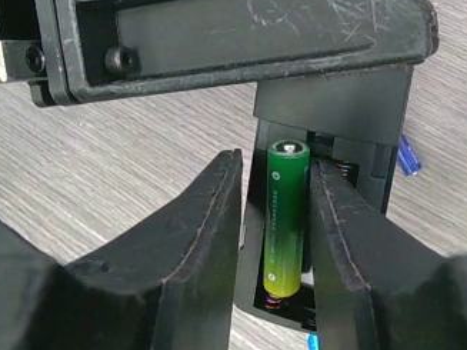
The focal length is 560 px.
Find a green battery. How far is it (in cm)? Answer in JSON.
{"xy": [289, 156], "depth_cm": 13.4}
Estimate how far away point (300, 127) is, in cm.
13.9
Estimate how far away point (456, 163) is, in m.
0.30
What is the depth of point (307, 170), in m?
0.14
